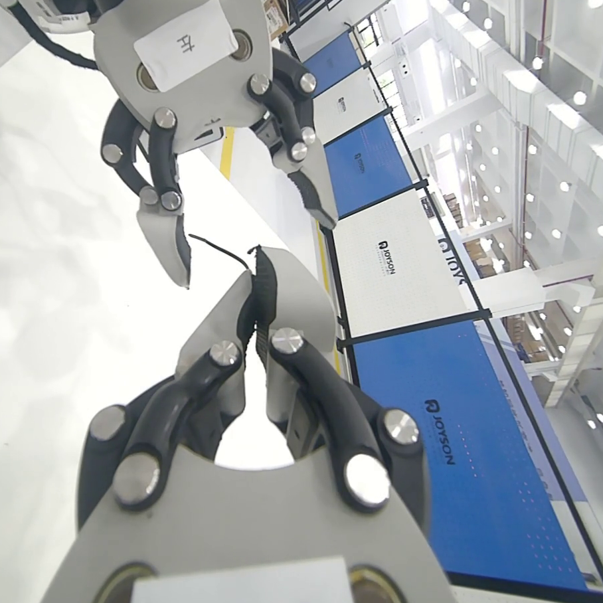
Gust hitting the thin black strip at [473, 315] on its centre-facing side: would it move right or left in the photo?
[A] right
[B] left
[A]
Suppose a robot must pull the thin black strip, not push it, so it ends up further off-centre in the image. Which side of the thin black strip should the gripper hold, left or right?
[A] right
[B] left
[A]
